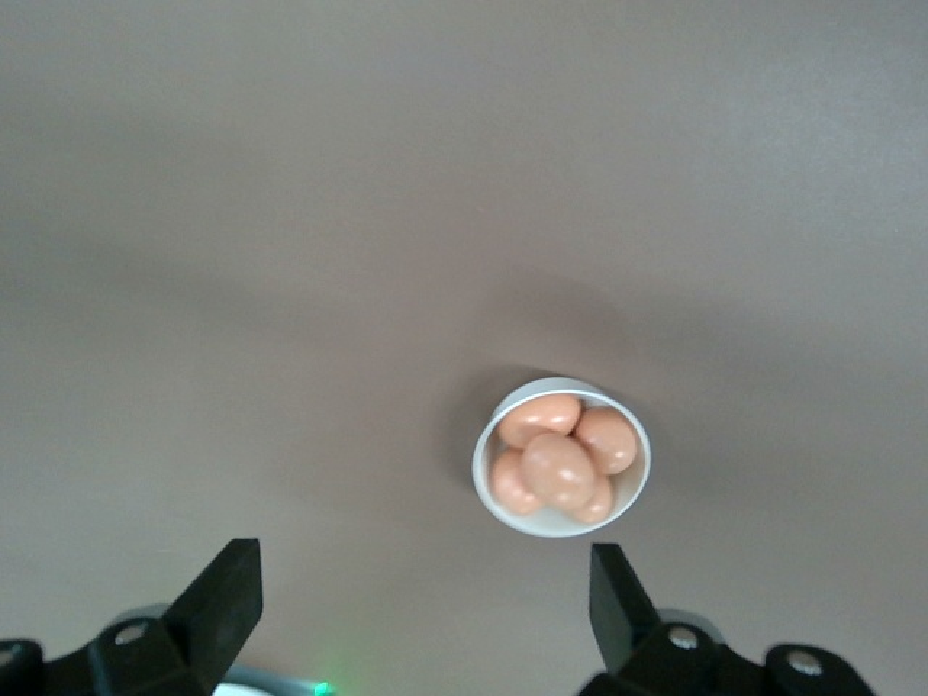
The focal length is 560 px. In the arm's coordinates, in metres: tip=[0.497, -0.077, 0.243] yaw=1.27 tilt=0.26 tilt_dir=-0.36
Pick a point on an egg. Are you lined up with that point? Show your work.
Egg: at (556, 412)
Spot straight below the gripper: (453, 308)
Error right in the image ≈ 0.068 m
Error up in the image ≈ -0.062 m
Image right, in the arm's axes = (cos(yaw), sin(yaw)) = (cos(1.27), sin(1.27)) = (0.296, 0.955)
Image up, in the arm's axes = (-sin(yaw), cos(yaw)) = (-0.955, 0.296)
Move = error right · image right + error up · image up = 0.068 · (0.296, 0.955) + (-0.062) · (-0.955, 0.296) = (0.079, 0.047) m
Goal = tip + move = (0.497, -0.077) + (0.079, 0.047) = (0.576, -0.030) m
Length of the move = √(0.079² + 0.047²) = 0.092 m
Lined up (within 0.02 m)? 0.092 ≥ 0.02, so no
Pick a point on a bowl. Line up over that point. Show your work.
Bowl: at (548, 522)
Spot straight below the gripper: (453, 308)
Error right in the image ≈ 0.067 m
Error up in the image ≈ -0.149 m
Image right, in the arm's axes = (cos(yaw), sin(yaw)) = (cos(1.27), sin(1.27)) = (0.296, 0.955)
Image up, in the arm's axes = (-sin(yaw), cos(yaw)) = (-0.955, 0.296)
Move = error right · image right + error up · image up = 0.067 · (0.296, 0.955) + (-0.149) · (-0.955, 0.296) = (0.162, 0.020) m
Goal = tip + move = (0.497, -0.077) + (0.162, 0.020) = (0.659, -0.057) m
Length of the move = √(0.162² + 0.020²) = 0.163 m
Lined up before the move (within 0.02 m)? 0.163 ≥ 0.02, so no
